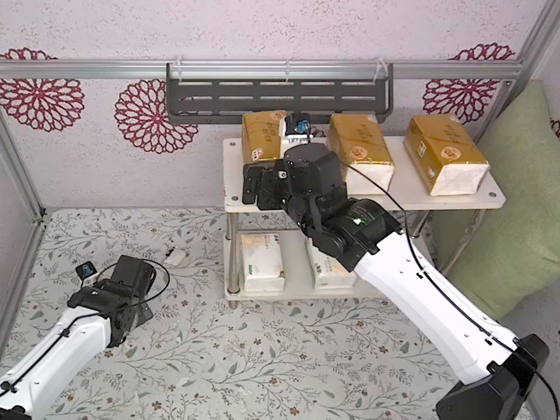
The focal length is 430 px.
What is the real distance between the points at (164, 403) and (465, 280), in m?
0.68
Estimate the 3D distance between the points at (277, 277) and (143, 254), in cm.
38.8
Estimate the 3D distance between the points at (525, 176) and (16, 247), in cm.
119.6
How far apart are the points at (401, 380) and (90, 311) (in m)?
0.67
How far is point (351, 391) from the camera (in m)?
0.91
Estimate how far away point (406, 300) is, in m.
0.51
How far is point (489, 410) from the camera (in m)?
0.46
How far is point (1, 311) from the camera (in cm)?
108.7
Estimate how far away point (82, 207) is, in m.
1.27
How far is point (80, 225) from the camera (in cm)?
121.3
